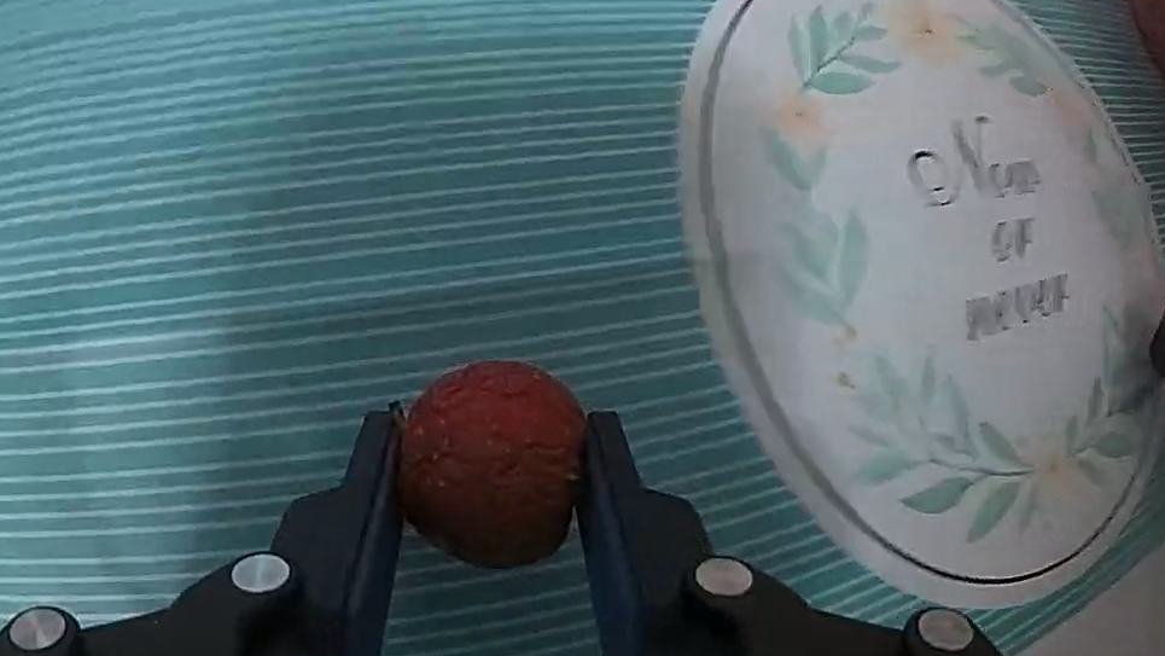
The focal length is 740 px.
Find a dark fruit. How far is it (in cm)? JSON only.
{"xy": [493, 441], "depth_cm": 10.2}
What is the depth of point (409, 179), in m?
0.154
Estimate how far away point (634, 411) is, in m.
0.143
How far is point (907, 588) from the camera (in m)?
0.136
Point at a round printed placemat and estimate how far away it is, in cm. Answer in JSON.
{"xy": [921, 239], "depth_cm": 16.7}
